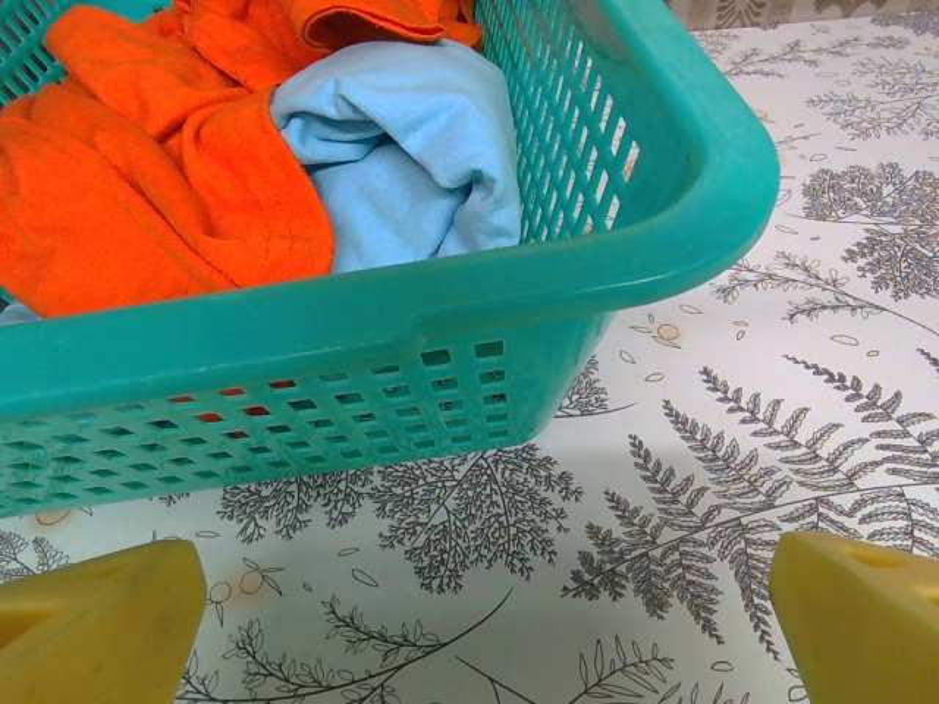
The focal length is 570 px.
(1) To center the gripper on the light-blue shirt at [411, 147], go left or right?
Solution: I'd say left.
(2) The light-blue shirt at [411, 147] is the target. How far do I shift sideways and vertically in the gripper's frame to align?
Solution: Move 2.2 cm left and 5.2 cm up.
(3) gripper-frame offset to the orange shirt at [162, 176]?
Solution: It's 10.8 cm left, 4.2 cm up and 12.8 cm forward.
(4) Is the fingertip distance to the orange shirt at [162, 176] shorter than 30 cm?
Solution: Yes
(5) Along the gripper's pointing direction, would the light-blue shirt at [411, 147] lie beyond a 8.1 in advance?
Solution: No
